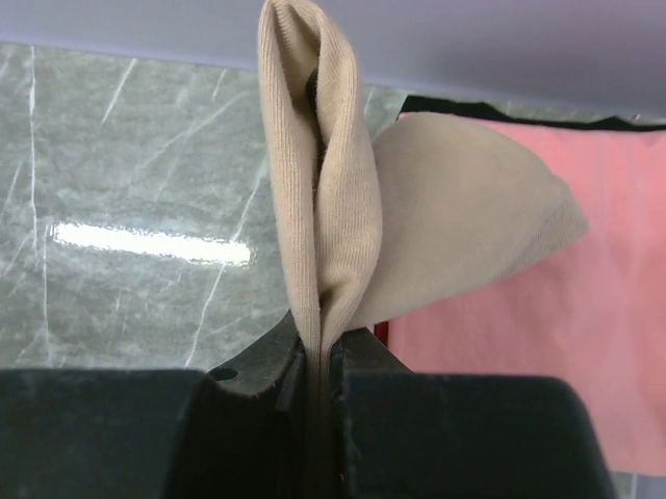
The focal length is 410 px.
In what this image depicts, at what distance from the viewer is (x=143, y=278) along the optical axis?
353 mm

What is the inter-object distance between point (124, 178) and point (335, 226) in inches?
12.70

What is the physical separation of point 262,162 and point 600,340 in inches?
11.25

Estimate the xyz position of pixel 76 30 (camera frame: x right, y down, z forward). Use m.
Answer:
(-0.224, -0.184, 0.342)

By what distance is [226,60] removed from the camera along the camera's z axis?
35.4 centimetres

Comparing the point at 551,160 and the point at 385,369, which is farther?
the point at 551,160

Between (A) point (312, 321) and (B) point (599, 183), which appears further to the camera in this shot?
(B) point (599, 183)

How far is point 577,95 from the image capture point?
13.36 inches

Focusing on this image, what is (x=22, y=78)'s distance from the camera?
0.359 metres

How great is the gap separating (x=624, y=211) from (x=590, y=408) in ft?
0.416

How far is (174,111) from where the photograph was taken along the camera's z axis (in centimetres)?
35.8

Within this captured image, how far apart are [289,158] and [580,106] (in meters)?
0.354

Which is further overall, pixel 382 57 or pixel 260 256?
pixel 260 256

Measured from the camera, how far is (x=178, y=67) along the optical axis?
14.13 inches

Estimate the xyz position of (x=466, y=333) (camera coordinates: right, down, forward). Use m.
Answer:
(0.078, 0.053, 0.254)

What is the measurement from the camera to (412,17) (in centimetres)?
26.9

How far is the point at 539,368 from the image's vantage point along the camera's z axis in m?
0.256
